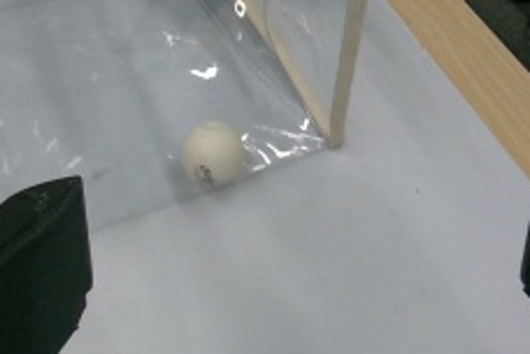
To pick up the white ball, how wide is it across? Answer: 0.039 meters
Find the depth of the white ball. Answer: 0.326 meters
